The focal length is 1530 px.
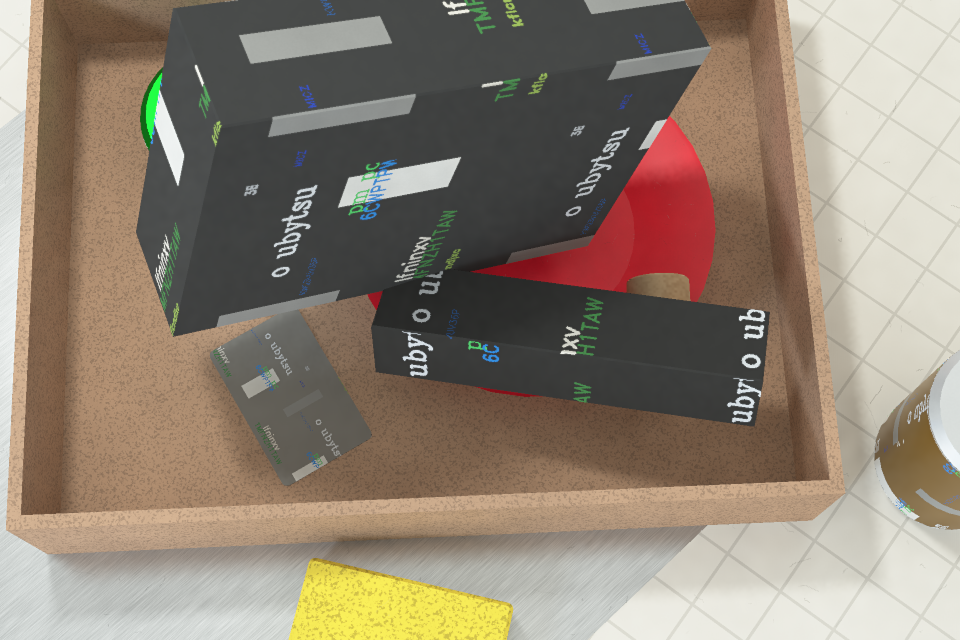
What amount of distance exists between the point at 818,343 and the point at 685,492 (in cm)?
10.1

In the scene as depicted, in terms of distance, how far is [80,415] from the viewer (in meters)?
0.816

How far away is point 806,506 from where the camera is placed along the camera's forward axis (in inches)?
30.05

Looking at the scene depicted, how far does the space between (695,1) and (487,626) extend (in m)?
0.369

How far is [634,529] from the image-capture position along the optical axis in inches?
31.60

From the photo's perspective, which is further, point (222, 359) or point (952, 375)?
point (222, 359)

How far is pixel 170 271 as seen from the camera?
69.5cm

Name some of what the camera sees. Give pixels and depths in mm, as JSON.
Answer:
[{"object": "box", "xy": [575, 344], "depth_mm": 735}]

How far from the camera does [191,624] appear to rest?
30.97 inches

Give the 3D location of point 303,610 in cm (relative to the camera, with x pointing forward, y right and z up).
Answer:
(76.3, -8.8, -14.5)

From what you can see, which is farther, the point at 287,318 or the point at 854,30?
the point at 854,30

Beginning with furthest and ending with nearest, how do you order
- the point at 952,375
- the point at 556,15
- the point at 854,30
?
the point at 854,30, the point at 952,375, the point at 556,15

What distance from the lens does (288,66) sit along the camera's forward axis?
60.4 centimetres

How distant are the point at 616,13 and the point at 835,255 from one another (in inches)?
9.72

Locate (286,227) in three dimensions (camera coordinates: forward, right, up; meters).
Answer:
(0.668, -0.084, 0.040)

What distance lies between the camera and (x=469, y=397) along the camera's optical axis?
82.0cm

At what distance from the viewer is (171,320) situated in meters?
0.713

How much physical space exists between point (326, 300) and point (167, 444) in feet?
0.443
